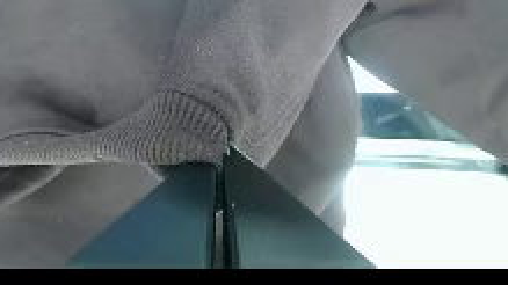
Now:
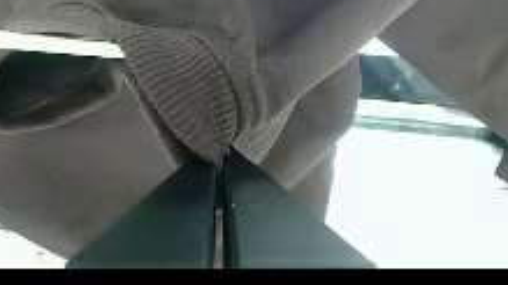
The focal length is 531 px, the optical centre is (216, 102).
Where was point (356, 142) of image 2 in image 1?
[368, 179]
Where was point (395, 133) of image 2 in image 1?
[407, 169]
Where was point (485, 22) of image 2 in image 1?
[490, 54]
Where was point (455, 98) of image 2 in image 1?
[466, 132]
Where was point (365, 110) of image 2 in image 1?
[375, 149]
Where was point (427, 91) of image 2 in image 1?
[437, 126]
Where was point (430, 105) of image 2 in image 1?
[441, 140]
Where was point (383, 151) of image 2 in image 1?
[397, 189]
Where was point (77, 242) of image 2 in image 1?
out of view
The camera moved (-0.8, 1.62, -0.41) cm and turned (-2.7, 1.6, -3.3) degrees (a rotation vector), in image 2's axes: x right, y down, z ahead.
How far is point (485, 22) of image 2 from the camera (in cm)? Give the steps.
Match in image 1: (490, 54)
Lens distortion: small
Corrected for the turn = (490, 54) rotated by (2.7, -1.6, 3.3) degrees = (476, 45)
Parallax in y = 45 - 22 = 23 px
Pixels from centre = 45 - 102 = -57 px
Depth = (focal length * move down - pixels from centre * move ahead) / parallax = (531 * 1.62 - (-57) * (-0.41)) / 23 = (860.22 - 23.37) / 23 = 836.85 / 23 = 36.4 cm
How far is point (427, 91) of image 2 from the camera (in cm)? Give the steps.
Match in image 1: (437, 126)
Lens distortion: small
Corrected for the turn = (437, 126) rotated by (2.7, -1.6, 3.3) degrees = (418, 113)
Parallax in y = 113 - 91 = 22 px
Pixels from centre = 113 - 102 = 11 px
Depth = (focal length * move down - pixels from centre * move ahead) / parallax = (531 * 1.62 - 11 * (-0.41)) / 22 = (860.22 - (-4.51)) / 22 = 864.73 / 22 = 39.3 cm
